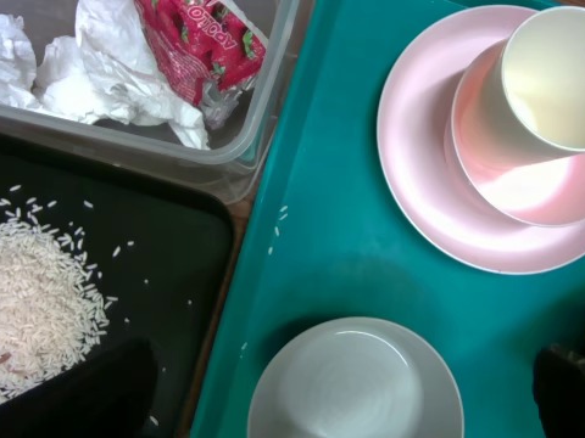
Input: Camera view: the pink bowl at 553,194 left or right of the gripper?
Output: right
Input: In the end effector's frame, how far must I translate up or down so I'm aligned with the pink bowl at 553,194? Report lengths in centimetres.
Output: 3.5 down
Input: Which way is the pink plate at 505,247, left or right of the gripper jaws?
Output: right
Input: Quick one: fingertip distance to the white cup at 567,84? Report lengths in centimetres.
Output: 21.3
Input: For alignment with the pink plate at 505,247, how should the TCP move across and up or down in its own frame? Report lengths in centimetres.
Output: 10.9 right, then 6.5 down
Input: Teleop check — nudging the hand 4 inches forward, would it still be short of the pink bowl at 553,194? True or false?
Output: true
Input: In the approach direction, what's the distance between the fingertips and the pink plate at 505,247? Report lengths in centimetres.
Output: 16.6
